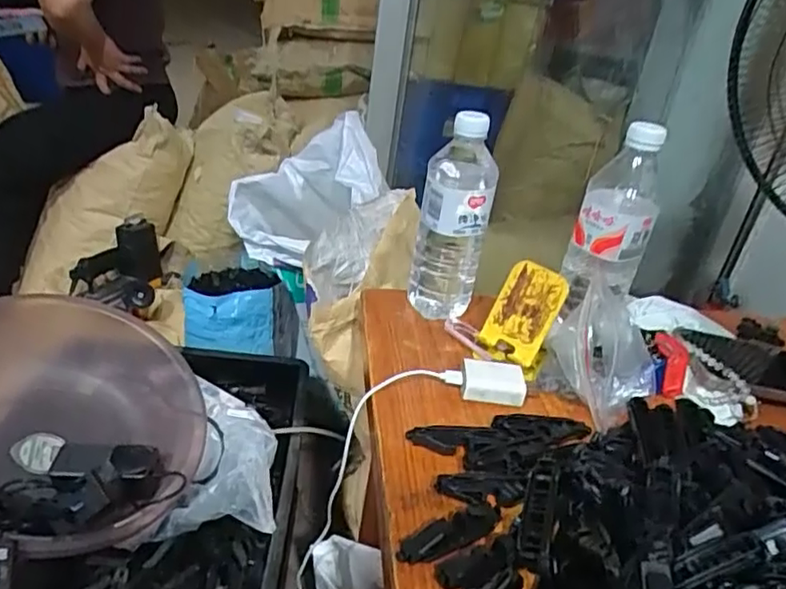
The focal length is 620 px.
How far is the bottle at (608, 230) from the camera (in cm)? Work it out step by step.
Edge pixels: (630, 124), (566, 317)
Real span ≈ 19.2 cm
Span in pixels = √((630 - 566)² + (317 - 124)²) = 203 px
Distance = focal length × real span / span in pixels = 620 × 19.2 / 203 = 58.6 cm
